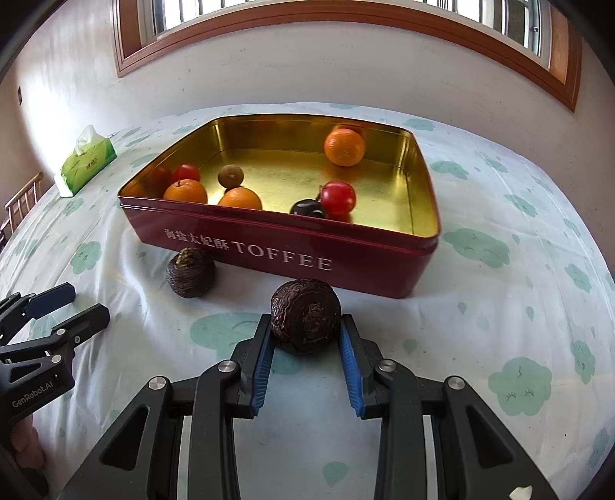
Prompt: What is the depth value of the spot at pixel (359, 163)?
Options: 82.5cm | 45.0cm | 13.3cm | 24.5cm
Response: 24.5cm

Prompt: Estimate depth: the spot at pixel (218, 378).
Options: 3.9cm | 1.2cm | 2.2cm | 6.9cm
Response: 6.9cm

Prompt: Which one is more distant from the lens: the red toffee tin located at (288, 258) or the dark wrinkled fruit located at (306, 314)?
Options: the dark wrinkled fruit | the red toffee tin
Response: the red toffee tin

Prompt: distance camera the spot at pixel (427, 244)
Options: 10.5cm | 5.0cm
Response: 10.5cm

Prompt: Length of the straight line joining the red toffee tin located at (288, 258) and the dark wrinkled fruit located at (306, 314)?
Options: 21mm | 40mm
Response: 40mm

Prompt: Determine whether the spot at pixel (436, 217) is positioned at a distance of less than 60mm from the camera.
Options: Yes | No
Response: No

